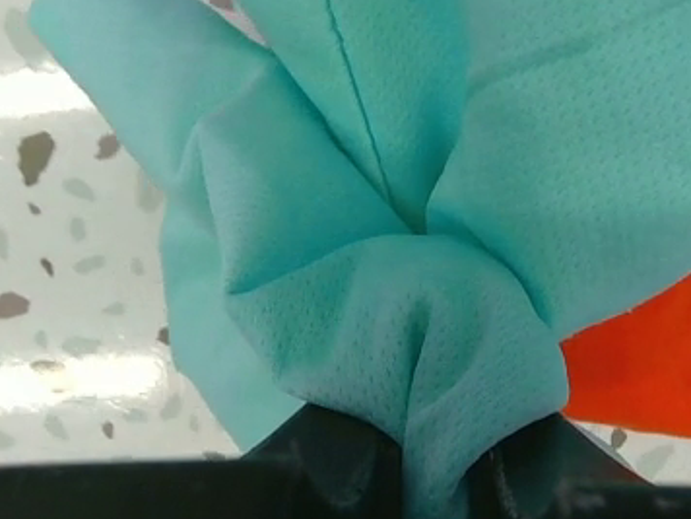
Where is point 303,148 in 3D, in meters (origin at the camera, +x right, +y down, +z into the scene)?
(-0.008, -0.021, 0.146)

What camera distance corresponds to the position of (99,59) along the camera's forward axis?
0.171 metres

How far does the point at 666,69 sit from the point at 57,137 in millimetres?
295

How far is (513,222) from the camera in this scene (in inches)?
4.78

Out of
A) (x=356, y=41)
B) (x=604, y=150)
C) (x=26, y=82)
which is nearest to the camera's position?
(x=604, y=150)

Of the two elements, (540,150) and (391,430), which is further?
(540,150)

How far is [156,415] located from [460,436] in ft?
1.038

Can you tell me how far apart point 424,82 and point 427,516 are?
8.5cm

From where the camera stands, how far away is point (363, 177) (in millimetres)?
149

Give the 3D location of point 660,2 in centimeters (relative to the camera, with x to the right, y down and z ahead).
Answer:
(5.0, -4.0, 11.4)

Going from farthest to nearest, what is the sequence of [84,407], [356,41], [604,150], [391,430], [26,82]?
[84,407]
[26,82]
[356,41]
[604,150]
[391,430]

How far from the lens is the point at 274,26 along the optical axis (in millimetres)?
152

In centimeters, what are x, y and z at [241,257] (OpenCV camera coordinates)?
(-1.7, 0.0, 12.9)

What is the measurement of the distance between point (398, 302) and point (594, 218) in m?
0.038

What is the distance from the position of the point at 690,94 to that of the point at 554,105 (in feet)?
0.070

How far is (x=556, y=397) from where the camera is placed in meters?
0.095

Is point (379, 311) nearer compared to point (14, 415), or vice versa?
point (379, 311)

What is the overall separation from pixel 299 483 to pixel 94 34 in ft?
0.510

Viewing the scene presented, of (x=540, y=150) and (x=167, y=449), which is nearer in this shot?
(x=540, y=150)

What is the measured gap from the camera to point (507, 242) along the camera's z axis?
0.122 meters

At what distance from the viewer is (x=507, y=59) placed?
0.125 metres

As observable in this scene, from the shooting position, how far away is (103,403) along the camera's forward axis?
37.9 cm

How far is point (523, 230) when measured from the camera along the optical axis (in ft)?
0.398
